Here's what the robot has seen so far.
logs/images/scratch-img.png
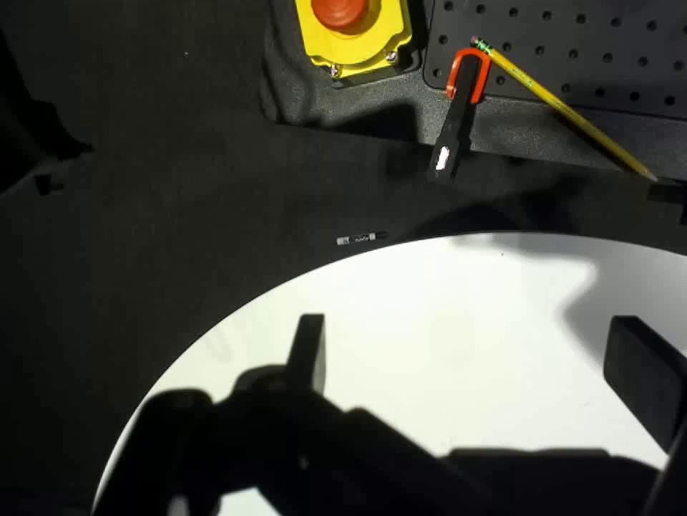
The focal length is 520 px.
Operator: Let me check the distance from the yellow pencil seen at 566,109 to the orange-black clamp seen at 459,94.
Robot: 0.085 meters
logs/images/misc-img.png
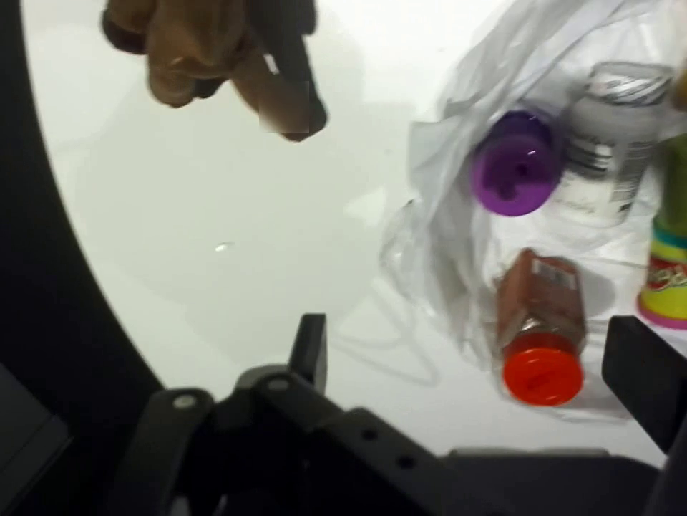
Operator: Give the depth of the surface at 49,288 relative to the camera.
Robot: 1.566 meters
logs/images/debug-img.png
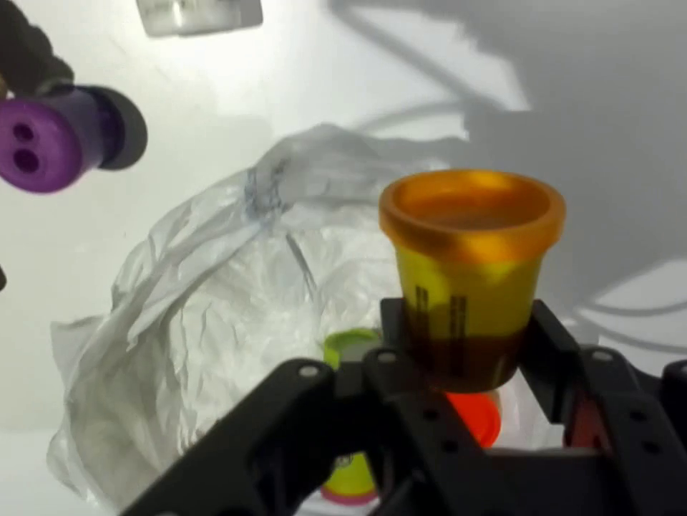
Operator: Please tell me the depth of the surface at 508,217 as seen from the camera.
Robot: 0.152 meters
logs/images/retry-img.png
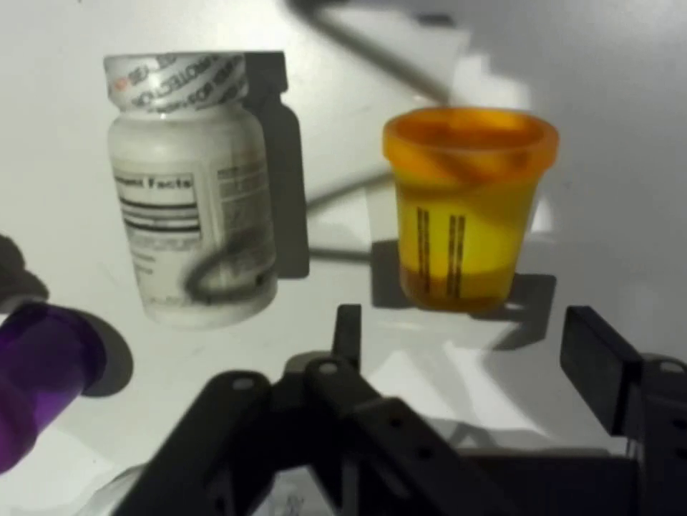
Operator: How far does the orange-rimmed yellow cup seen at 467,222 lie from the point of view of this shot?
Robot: 0.143 meters
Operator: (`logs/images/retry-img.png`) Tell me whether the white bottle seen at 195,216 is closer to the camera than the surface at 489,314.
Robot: Yes
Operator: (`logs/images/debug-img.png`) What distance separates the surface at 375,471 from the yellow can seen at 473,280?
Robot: 0.051 meters
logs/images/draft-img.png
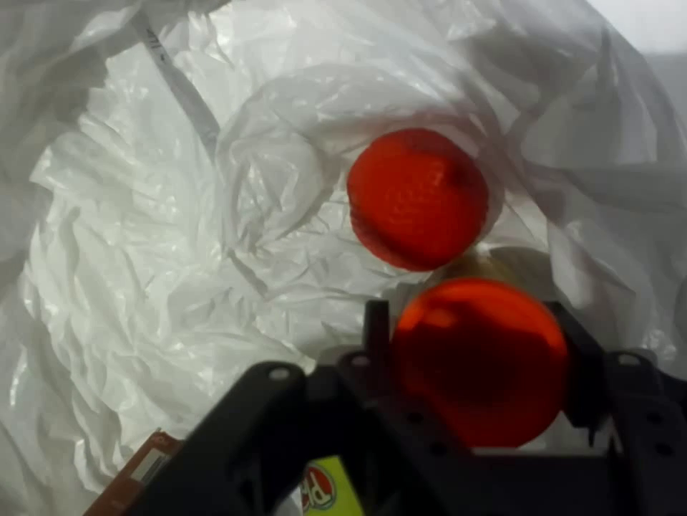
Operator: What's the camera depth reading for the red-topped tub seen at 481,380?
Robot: 0.149 meters
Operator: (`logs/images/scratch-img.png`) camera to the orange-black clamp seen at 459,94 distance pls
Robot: 0.414 meters
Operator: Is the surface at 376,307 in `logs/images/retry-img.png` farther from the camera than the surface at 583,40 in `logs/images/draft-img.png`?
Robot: Yes
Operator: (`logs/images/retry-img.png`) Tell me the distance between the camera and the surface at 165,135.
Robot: 0.146 meters
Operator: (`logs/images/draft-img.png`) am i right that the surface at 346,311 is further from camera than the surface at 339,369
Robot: Yes
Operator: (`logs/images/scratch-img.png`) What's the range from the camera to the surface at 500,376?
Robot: 0.481 meters
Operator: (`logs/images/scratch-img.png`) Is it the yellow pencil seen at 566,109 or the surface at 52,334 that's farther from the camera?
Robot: The surface at 52,334
